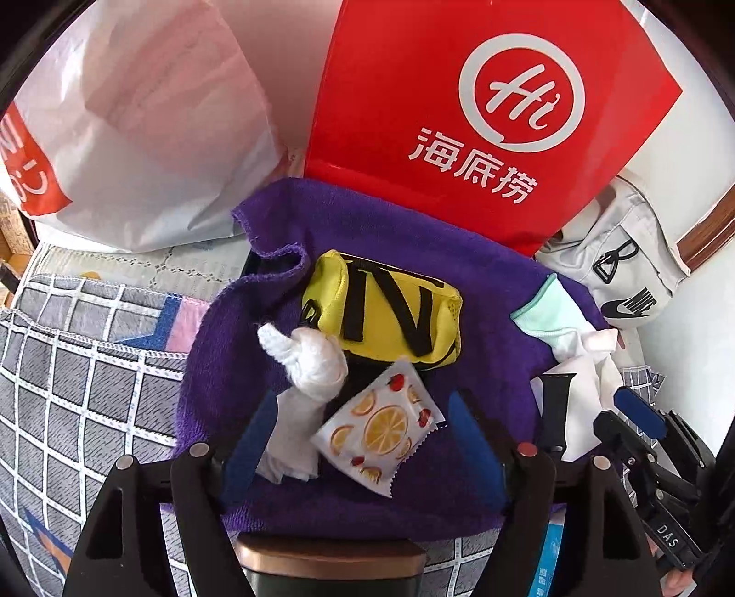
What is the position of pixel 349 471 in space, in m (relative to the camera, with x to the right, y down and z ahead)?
(-0.007, 0.078, 0.129)

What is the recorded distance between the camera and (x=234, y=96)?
0.106m

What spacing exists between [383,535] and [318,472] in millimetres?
48

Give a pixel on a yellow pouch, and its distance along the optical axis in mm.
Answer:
(385, 317), 166 mm

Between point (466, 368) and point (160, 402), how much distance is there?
0.204 meters

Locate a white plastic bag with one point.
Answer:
(138, 137)

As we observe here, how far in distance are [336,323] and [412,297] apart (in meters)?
0.059

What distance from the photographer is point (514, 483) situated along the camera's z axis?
6.0cm

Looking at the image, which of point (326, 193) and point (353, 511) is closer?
point (353, 511)

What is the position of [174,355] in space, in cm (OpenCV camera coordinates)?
(-11.3, 2.2, 14.2)

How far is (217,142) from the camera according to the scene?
11.8cm

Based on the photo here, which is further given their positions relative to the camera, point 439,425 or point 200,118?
point 439,425

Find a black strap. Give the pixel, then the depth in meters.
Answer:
(553, 408), 0.176 meters

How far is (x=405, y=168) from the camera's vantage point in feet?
0.564

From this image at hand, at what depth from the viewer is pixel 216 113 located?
0.102m

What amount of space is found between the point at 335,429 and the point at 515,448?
0.084 metres

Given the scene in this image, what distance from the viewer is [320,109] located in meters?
0.137

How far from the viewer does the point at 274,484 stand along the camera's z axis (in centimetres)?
11.6

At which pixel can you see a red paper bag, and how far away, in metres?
[460,115], 0.128 metres

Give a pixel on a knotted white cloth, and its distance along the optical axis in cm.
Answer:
[312, 363], 12.7 cm

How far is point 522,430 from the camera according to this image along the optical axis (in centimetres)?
18.5

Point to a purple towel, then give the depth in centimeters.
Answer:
(256, 349), 13.7 centimeters

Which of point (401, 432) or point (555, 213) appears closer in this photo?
point (401, 432)
